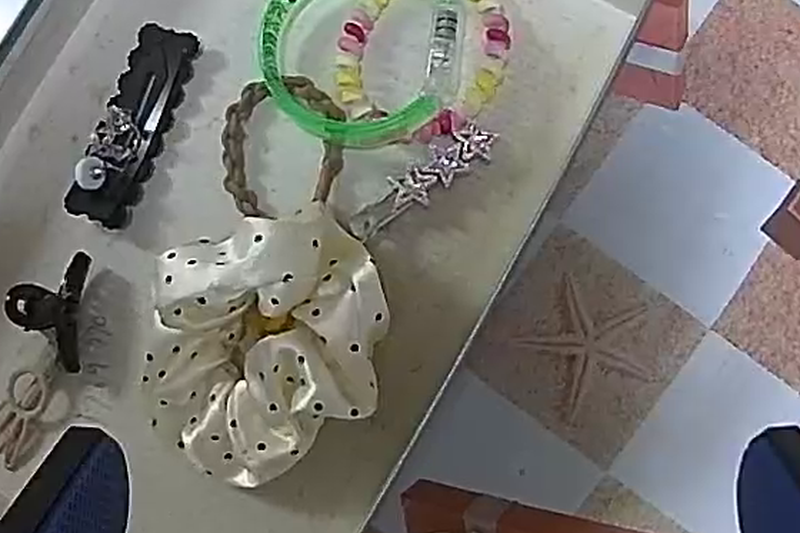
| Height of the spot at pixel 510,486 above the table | 0 mm |
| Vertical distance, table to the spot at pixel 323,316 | 53 mm |
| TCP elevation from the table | 177 mm |
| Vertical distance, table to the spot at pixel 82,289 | 16 mm |
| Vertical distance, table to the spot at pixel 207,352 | 29 mm |
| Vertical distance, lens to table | 310 mm |
